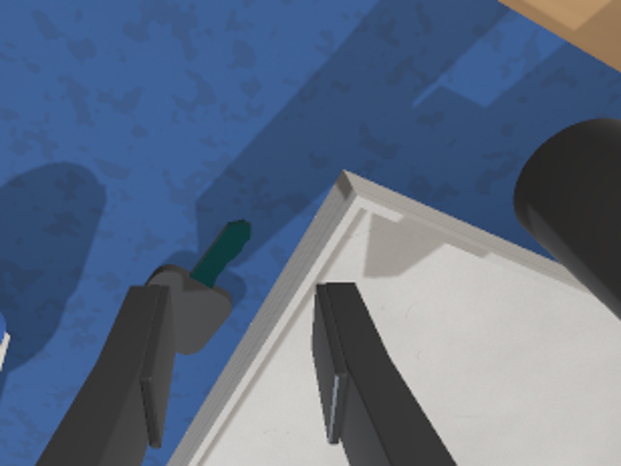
Along the viewing direction, how far away is the surface at (x=388, y=287)? Answer in a sentence.
Answer:
Seen from the camera, the surface at (x=388, y=287) lies at a depth of 5.7 inches.
10 inches: is the surface at (x=519, y=148) farther than that from the camera?
Answer:
no
Looking at this photo, would you say the key at (x=200, y=291) is nearer to the camera than the tray at (x=490, y=386)?
Answer:
yes
Along the viewing direction, how far away is the surface at (x=285, y=148)? Answer in a sentence.
Answer:
Looking through the camera, the surface at (x=285, y=148) is about 4.7 inches away.
Compute the depth of the surface at (x=478, y=194) in camera coordinates. Answer in a sentence.
Answer:
The depth at the surface at (x=478, y=194) is 5.4 inches.
